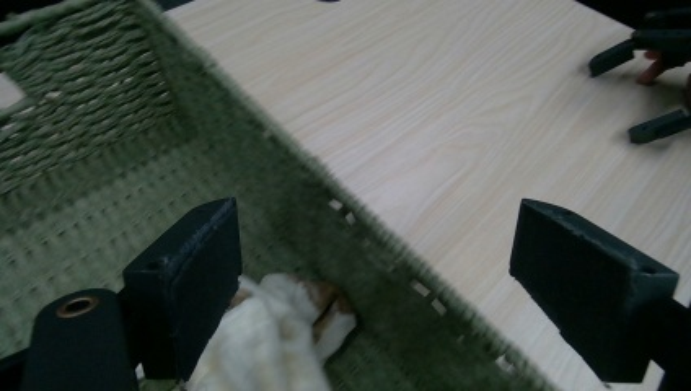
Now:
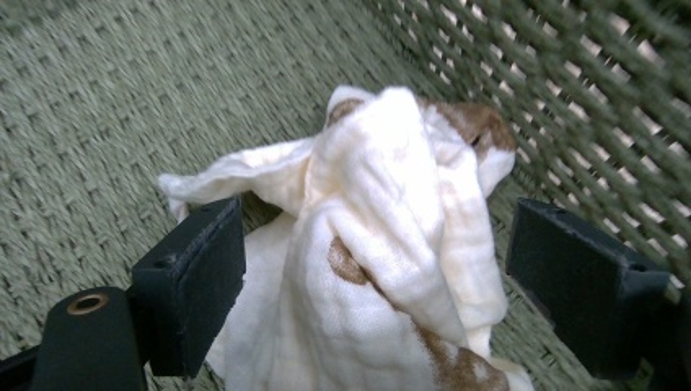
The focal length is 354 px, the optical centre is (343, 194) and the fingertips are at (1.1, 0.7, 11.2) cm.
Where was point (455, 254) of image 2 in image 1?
out of view
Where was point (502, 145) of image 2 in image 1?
[344, 310]
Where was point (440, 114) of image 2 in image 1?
[305, 289]
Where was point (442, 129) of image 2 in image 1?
[300, 306]
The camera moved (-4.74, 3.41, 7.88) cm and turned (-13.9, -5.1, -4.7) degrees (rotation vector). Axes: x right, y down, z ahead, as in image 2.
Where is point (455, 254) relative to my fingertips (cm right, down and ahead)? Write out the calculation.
In image 1: out of view, so can't triangulate
Depth by eye: about 12.2 cm
Right of the camera = (x - centre x) * depth / focal length = (455 - 343) * 12.2 / 354 = 3.9 cm
Down from the camera = (y - centre y) * depth / focal length = (254 - 194) * 12.2 / 354 = 2.1 cm
Offset = (right, down, depth) - fingertips = (3.9, 2.1, 12.2) - (1.1, 0.7, 11.2) = (2.8, 1.4, 1.0) cm
Between the fingers? maybe
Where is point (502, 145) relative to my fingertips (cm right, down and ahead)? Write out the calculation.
In image 1: (344, 310)
Lens distortion: small
Without the rotation = (344, 310) rotated by (13.9, 5.1, 4.7) degrees = (369, 221)
Shift in x = 369 - 502 = -133 px
Pixels from centre = 369 - 343 = 26 px
Depth = (focal length * move right - pixels from centre * move ahead) / shift = (354 * (-4.74) - 26 * 7.88) / (-133) = (-1677.96 - 204.88) / (-133) = -1882.84 / (-133) = 14.2 cm
Right of the camera = (x - centre x) * depth / focal length = (502 - 343) * 14.2 / 354 = 6.4 cm
Down from the camera = (y - centre y) * depth / focal length = (145 - 194) * 14.2 / 354 = -2.0 cm
Offset = (right, down, depth) - fingertips = (6.4, -2.0, 14.2) - (1.1, 0.7, 11.2) = (5.3, -2.7, 3.0) cm
Between the fingers? no
